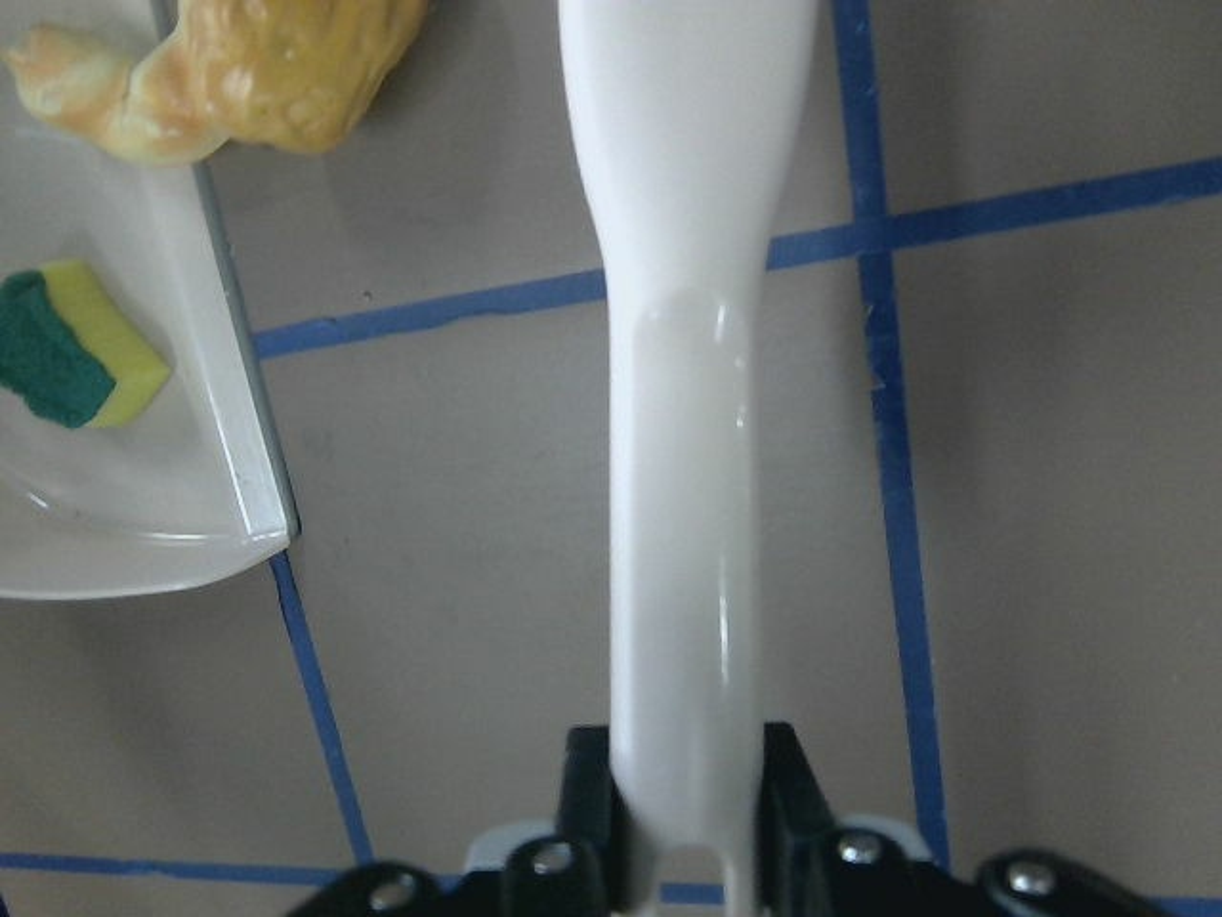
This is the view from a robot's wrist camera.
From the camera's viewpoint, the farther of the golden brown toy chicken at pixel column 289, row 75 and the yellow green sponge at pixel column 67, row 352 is the yellow green sponge.
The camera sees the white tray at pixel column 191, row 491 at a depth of 353 mm.
